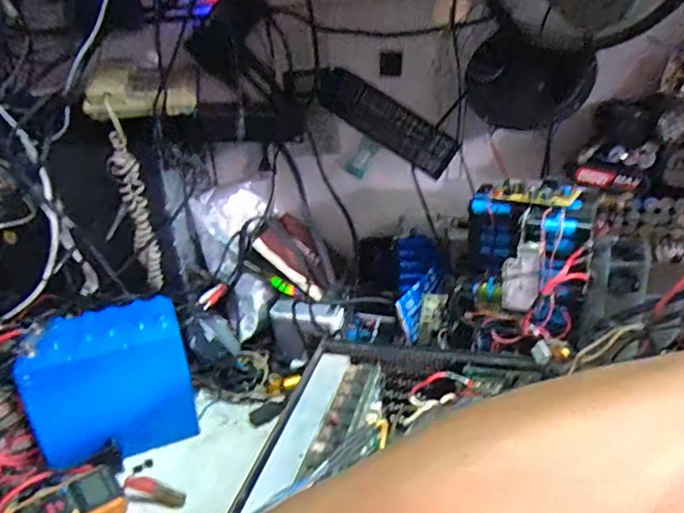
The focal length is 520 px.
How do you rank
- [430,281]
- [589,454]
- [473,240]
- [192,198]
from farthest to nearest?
[192,198]
[430,281]
[473,240]
[589,454]

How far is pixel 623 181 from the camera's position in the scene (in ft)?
2.268

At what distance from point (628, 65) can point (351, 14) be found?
0.389 m

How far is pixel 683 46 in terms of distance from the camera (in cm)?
64.6

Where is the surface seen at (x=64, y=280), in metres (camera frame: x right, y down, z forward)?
(-0.426, 0.037, 0.813)

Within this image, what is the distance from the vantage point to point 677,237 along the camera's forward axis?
680 millimetres

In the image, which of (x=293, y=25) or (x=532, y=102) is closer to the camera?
(x=532, y=102)

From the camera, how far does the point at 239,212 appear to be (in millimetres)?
877

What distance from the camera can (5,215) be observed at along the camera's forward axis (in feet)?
2.746

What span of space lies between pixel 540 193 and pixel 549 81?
0.174 meters

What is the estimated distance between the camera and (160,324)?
2.142 ft

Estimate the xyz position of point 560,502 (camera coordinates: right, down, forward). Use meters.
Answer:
(0.066, 0.074, 0.155)

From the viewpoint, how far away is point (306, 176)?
32.79 inches

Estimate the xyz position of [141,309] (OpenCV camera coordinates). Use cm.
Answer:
(-26.0, 6.8, 68.1)

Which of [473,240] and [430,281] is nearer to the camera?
[473,240]

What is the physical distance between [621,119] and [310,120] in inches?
17.46

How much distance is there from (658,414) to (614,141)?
0.599 metres

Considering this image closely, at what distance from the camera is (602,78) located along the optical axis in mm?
687

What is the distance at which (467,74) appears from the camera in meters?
0.707

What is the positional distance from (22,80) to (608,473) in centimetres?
99.1

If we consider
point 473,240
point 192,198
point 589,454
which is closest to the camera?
point 589,454

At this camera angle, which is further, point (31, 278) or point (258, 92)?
point (258, 92)

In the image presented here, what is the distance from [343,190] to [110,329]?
15.76 inches
